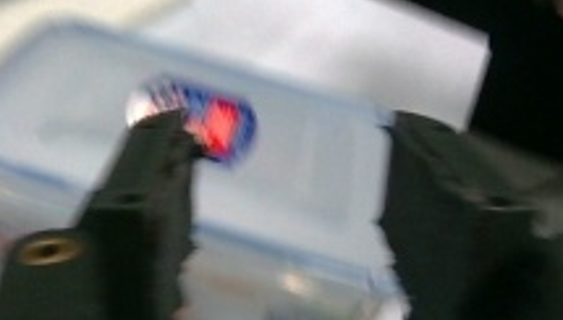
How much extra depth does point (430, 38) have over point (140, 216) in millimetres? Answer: 494 mm.
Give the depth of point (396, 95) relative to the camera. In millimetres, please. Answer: 457 mm.
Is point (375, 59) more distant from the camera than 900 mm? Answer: No.
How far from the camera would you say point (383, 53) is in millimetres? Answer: 512 mm.
